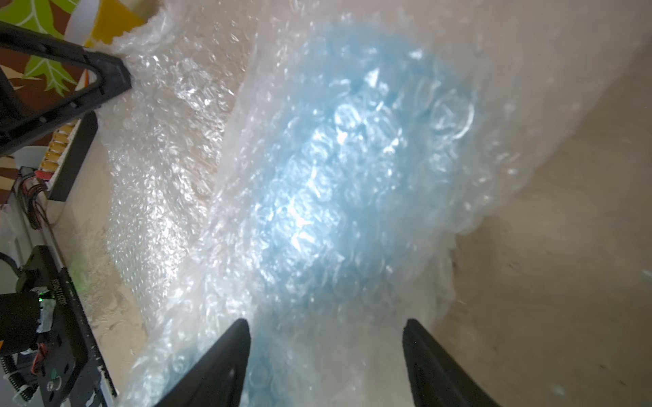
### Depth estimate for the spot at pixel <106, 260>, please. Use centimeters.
~26.3 centimeters

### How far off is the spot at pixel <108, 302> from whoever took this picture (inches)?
~9.8 inches

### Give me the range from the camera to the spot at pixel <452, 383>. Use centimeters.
~6.2 centimeters

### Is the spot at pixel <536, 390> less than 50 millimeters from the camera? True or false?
False

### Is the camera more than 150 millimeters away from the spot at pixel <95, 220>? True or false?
True

